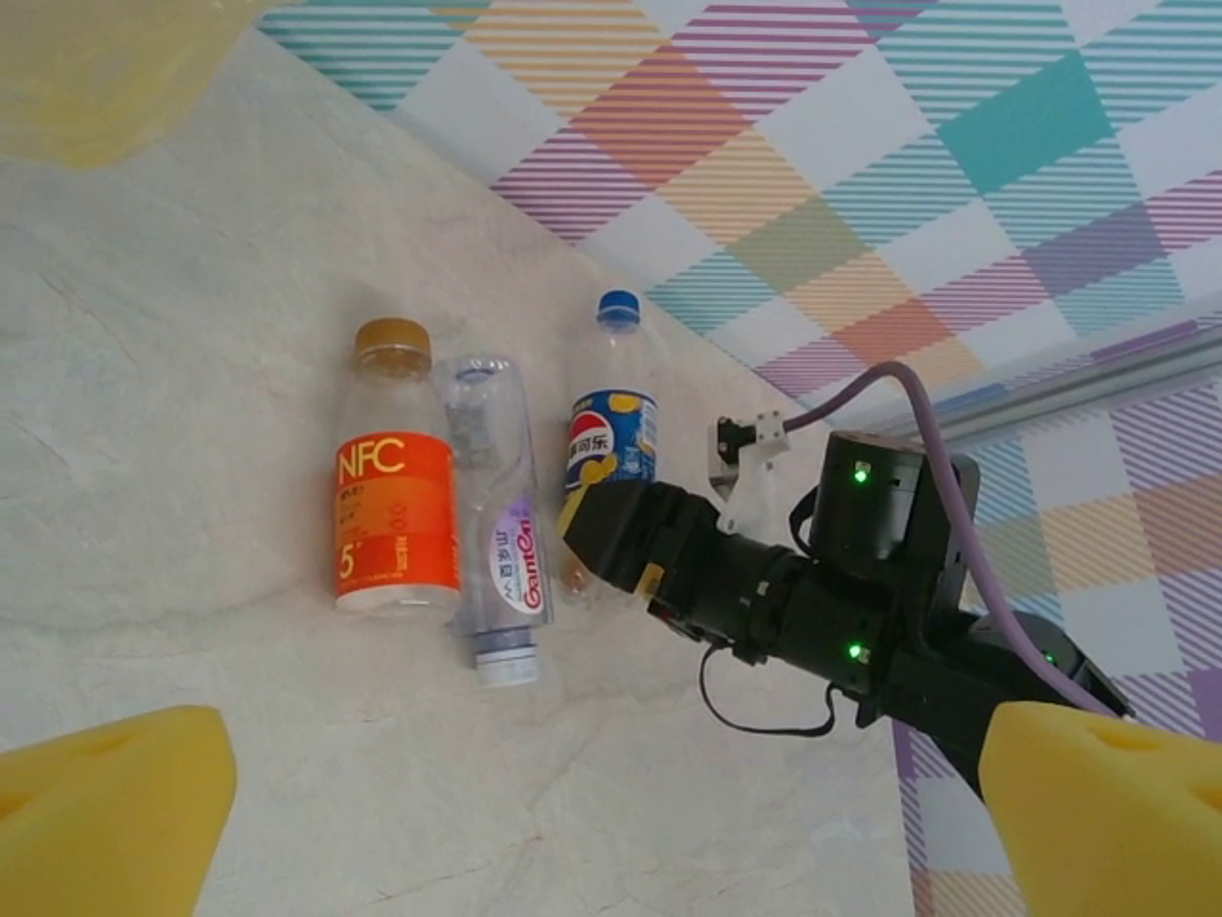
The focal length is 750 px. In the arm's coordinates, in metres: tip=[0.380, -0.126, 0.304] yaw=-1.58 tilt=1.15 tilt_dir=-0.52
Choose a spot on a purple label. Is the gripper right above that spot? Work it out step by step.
Purple label: at (512, 554)
Where the gripper would land: (19, 809)
Error right in the picture ≈ 0.169 m
Error up in the picture ≈ 0.124 m
Picture right, in the arm's axes = (cos(yaw), sin(yaw)) = (cos(-1.58), sin(-1.58)) = (-0.009, -1.000)
Picture up, in the arm's axes = (-sin(yaw), cos(yaw)) = (1.000, -0.009)
Move = error right × picture right + error up × picture up = 0.169 × (-0.009, -1.000) + 0.124 × (1.000, -0.009) = (0.122, -0.170) m
Goal = tip + move = (0.380, -0.126) + (0.122, -0.170) = (0.502, -0.296) m
Length of the move = √(0.122² + (-0.170)²) = 0.209 m
Lined up (within 0.02 m)? 0.209 ≥ 0.02, so no
